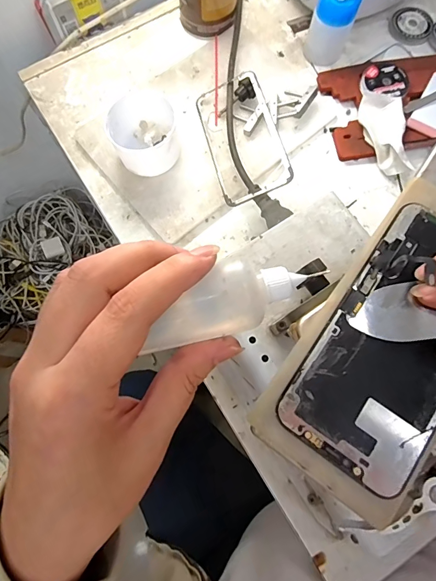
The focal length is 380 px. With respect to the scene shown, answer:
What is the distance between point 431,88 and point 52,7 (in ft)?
1.350

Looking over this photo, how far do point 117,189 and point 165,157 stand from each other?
0.062 metres

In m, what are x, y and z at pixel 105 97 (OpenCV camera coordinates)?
(-0.125, -0.216, 0.403)

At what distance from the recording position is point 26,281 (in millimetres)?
826

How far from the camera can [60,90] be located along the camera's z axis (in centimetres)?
40.3

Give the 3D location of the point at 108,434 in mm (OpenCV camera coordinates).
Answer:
(-42, 55, 146)

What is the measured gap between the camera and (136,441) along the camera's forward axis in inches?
6.31

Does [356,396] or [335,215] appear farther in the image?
[335,215]

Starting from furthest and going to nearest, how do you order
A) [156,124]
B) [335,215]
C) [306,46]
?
[306,46] > [156,124] > [335,215]

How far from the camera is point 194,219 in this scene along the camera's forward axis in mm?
366

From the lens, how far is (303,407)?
19.3 cm

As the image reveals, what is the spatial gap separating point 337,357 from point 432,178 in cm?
12.1

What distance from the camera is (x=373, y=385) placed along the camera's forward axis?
195 mm

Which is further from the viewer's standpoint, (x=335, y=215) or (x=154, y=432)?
(x=335, y=215)

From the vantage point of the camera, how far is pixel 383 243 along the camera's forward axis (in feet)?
0.689

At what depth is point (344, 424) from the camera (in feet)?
0.629

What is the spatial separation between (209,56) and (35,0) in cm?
19.3

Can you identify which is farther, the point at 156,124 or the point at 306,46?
the point at 306,46

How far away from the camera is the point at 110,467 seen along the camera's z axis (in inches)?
5.93

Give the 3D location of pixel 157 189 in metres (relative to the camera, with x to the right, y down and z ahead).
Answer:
(-0.061, -0.103, 0.373)

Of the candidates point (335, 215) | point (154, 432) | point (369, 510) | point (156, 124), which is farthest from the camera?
point (156, 124)

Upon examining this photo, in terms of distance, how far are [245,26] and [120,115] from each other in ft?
0.637

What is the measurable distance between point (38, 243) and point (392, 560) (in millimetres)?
813
